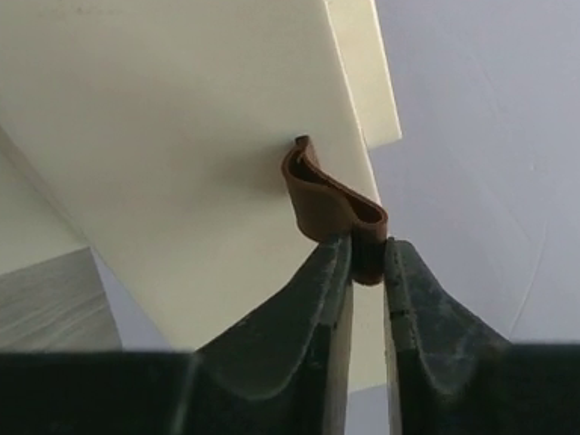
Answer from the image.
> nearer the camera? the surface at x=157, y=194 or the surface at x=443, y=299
surface at x=443, y=299
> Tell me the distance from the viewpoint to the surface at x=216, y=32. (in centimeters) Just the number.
13.8
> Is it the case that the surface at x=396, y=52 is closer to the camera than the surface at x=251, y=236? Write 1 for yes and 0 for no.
0
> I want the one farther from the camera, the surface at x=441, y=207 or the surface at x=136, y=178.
surface at x=441, y=207
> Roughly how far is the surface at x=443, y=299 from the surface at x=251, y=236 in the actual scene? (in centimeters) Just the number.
8.8
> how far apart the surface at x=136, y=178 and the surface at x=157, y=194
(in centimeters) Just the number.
0.7
